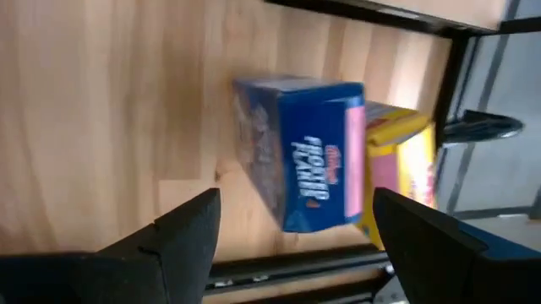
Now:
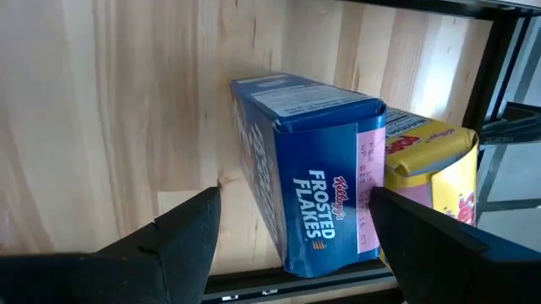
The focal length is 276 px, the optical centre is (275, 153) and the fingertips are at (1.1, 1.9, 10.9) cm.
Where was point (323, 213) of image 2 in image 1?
[317, 175]
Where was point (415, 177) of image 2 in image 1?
[384, 147]
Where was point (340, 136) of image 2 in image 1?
[331, 110]
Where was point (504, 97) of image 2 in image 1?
[461, 103]
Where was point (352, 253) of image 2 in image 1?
[341, 215]
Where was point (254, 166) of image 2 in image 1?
[254, 145]
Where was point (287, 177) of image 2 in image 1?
[287, 141]
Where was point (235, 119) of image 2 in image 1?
[235, 113]
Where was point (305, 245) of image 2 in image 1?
[300, 201]
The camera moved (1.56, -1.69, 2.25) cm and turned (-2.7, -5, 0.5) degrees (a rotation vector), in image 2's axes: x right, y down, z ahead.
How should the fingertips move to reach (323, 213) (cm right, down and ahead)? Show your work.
Match in image 1: (317, 175)
Lens distortion: small
With the camera's turn undone = (317, 175) rotated by (2.7, 5, -0.5) degrees = (342, 162)
Shift in y = 162 - 213 = -51 px
Pixels from centre = 162 - 153 = 9 px
Depth = (focal length * move down - pixels from centre * move ahead) / shift = (276 * (-1.69) - 9 * 2.25) / (-51) = (-466.44 - 20.25) / (-51) = -486.69 / (-51) = 9.5 cm
Right of the camera = (x - centre x) * depth / focal length = (323 - 275) * 9.5 / 276 = 1.7 cm
Down from the camera = (y - centre y) * depth / focal length = (213 - 153) * 9.5 / 276 = 2.1 cm
From the fingertips = (right, down, depth) - fingertips = (1.7, 2.1, 9.5) - (1.1, 1.9, 10.9) = (0.6, 0.2, -1.4) cm
Between the fingers? yes
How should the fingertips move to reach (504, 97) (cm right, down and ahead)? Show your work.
Match in image 1: (461, 103)
Lens distortion: small
With the camera's turn undone = (461, 103) rotated by (2.7, 5, -0.5) degrees = (500, 84)
Shift in y = 84 - 97 = -13 px
Pixels from centre = 84 - 153 = -69 px
Depth = (focal length * move down - pixels from centre * move ahead) / shift = (276 * (-1.69) - (-69) * 2.25) / (-13) = (-466.44 - (-155.25)) / (-13) = -311.19 / (-13) = 23.9 cm
Right of the camera ≈ 20.1 cm
Down from the camera ≈ -4.9 cm
From the fingertips = (right, down, depth) - fingertips = (20.1, -4.9, 23.9) - (1.1, 1.9, 10.9) = (19.0, -6.8, 13.0) cm
Between the fingers? no
